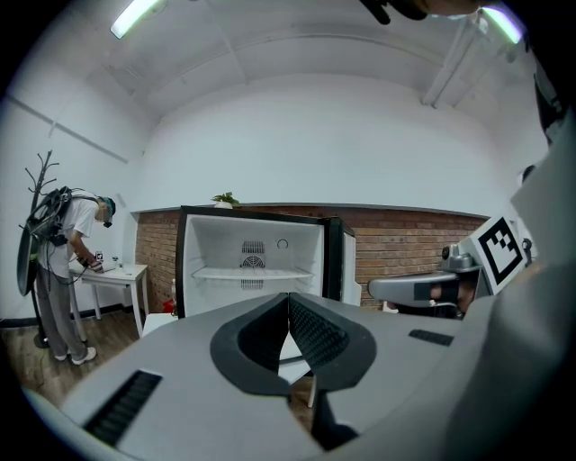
What's the depth to the point at (x=229, y=154) (inches)?
Answer:
40.4 in
What depth would a depth sensor at the camera report for the point at (x=185, y=231) (inches)?
Answer:
11.1 in
What's the z-distance of the point at (x=211, y=149) from the camera (inches)?
Answer:
42.2 in
With the point at (x=300, y=342) as zero, what's the depth of the point at (x=281, y=238) (inches)?
Answer:
18.9 in
So how far away from us is the point at (x=369, y=166) in this picture (inches)?
Answer:
33.0 in
What distance separates the point at (x=307, y=313) from the camera (inches)?
Answer:
3.3 in
